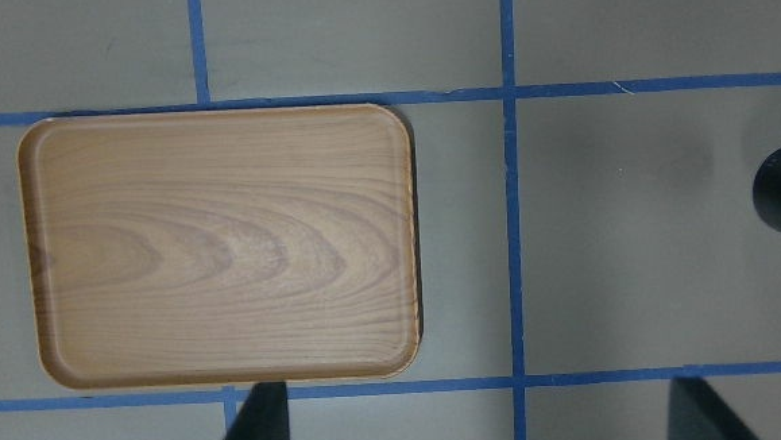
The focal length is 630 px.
[request] Is the tray at pixel x=223, y=246 located on the left relative to the gripper in this image? Return JSON.
[reply] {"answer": true}
[request] How far does the hand need to go straight ahead to be even with the tray at pixel x=223, y=246 (centimetres)? Return JSON.
[reply] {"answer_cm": 34.6}
